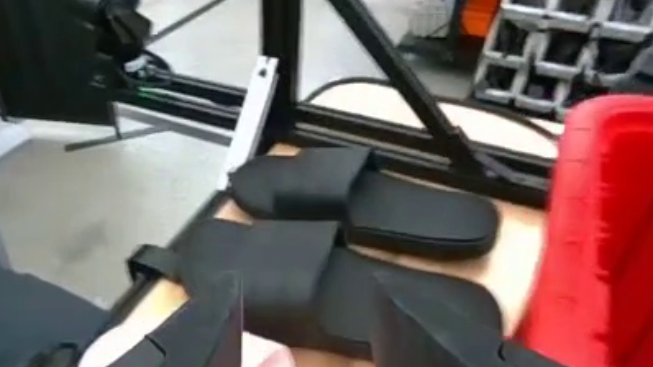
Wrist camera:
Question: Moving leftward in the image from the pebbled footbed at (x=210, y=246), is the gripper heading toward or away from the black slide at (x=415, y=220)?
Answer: away from

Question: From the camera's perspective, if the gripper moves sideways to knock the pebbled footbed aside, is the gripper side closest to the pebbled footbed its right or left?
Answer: left

